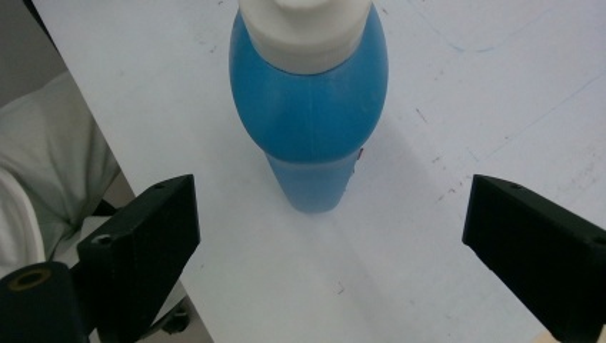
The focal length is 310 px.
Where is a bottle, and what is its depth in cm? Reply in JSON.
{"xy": [308, 50], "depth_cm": 7.4}
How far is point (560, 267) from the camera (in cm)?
6.8
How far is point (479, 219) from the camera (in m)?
0.094
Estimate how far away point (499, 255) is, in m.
0.087
